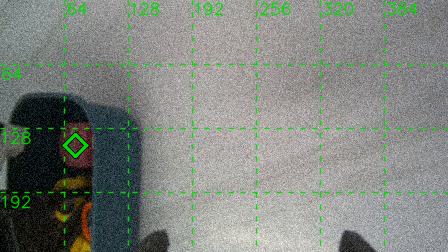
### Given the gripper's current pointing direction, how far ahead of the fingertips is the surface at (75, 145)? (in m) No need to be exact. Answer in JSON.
{"result_m": 0.17}

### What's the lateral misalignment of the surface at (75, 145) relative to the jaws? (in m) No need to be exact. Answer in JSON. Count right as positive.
{"right_m": -0.24}

